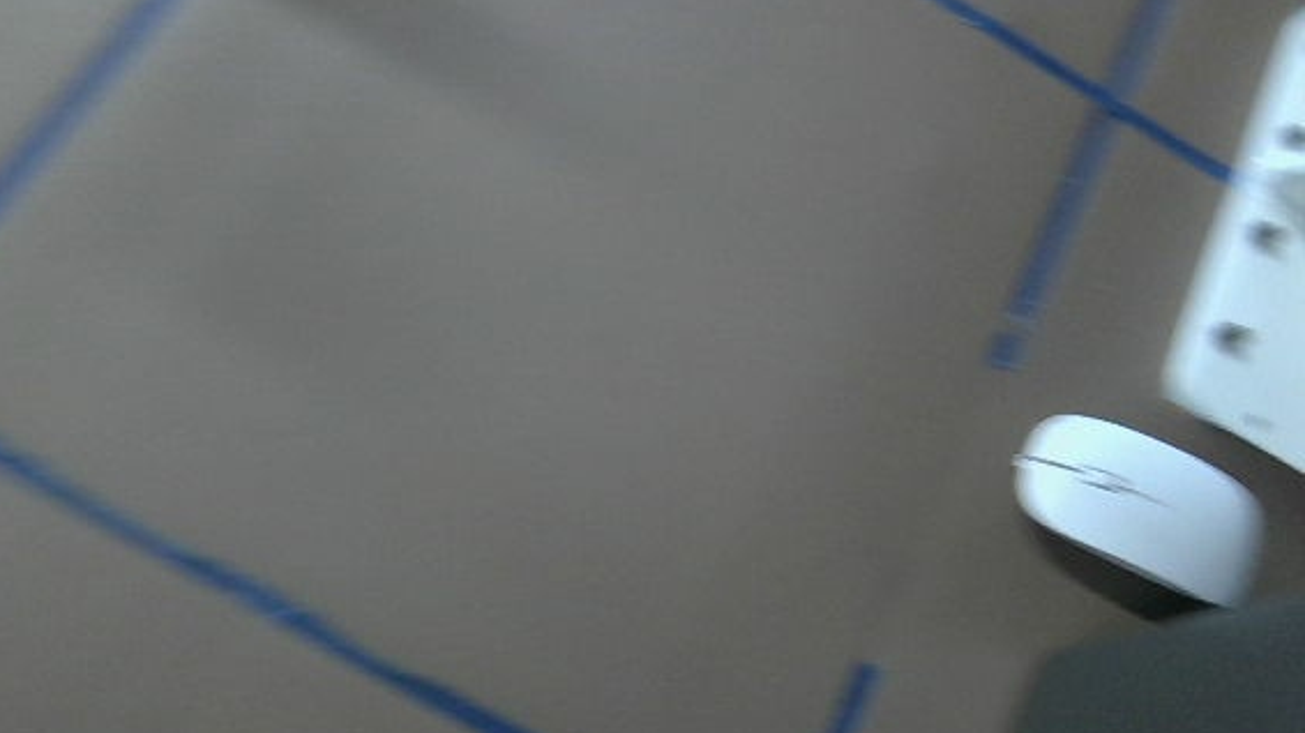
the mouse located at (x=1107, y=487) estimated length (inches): 4
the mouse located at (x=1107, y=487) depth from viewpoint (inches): 18
